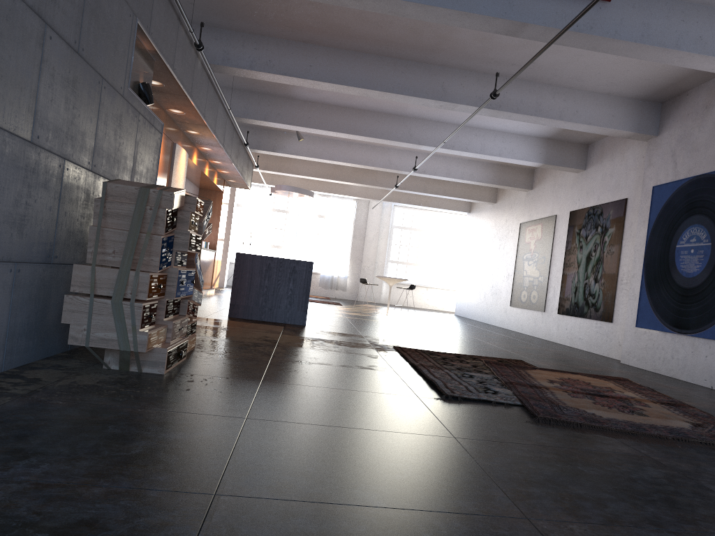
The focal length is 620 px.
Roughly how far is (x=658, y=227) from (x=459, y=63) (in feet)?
12.2

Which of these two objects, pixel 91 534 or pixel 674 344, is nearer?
pixel 91 534

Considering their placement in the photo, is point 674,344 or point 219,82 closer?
point 674,344

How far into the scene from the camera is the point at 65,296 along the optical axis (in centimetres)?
378

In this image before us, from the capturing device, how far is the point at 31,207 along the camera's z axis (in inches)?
144

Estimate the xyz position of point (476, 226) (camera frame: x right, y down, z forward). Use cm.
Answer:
(296, -176, 1976)

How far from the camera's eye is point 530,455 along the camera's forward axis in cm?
313

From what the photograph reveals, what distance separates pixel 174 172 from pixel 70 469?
25.0ft

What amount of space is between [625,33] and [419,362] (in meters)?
3.88

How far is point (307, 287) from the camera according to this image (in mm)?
9227

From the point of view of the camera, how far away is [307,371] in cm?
493

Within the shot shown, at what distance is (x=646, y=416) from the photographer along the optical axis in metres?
4.62

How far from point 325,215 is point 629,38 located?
17471 millimetres

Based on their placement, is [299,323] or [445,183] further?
[445,183]

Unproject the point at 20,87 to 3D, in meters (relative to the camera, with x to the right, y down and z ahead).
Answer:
(-1.98, -1.05, 3.36)

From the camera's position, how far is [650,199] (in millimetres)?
9280

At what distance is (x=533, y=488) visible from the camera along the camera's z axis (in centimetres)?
258

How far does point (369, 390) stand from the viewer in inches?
174

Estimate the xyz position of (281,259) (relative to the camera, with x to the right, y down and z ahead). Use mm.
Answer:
(-1525, -330, 9173)

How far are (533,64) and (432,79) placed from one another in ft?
4.65

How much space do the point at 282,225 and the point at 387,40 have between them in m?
15.2

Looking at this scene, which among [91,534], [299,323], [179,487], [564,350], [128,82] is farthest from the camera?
[564,350]

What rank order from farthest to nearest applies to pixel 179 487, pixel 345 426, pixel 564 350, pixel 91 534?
pixel 564 350
pixel 345 426
pixel 179 487
pixel 91 534
